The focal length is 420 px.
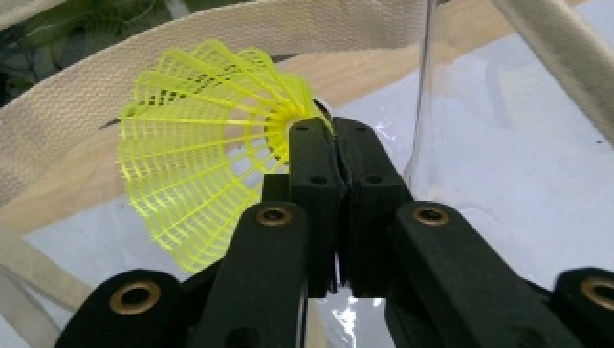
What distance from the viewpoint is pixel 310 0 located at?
154 mm

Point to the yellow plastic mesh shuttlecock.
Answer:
(207, 153)

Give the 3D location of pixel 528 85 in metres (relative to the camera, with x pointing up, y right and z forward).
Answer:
(0.074, 0.185, 0.345)

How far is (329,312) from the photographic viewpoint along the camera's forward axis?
23.7cm

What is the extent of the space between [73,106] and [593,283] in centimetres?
16.3

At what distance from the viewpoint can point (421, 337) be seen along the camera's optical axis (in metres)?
0.073

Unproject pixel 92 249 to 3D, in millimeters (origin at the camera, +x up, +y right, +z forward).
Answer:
(-51, -146, 283)

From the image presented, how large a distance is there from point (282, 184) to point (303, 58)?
0.304m

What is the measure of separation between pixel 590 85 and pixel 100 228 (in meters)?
0.300

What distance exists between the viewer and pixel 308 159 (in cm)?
9.6

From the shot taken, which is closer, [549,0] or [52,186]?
[549,0]

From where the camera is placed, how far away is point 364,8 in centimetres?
15.3

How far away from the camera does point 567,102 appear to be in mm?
334

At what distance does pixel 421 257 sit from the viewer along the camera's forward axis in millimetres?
66

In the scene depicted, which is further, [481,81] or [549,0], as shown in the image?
[481,81]

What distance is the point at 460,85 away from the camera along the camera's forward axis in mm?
347
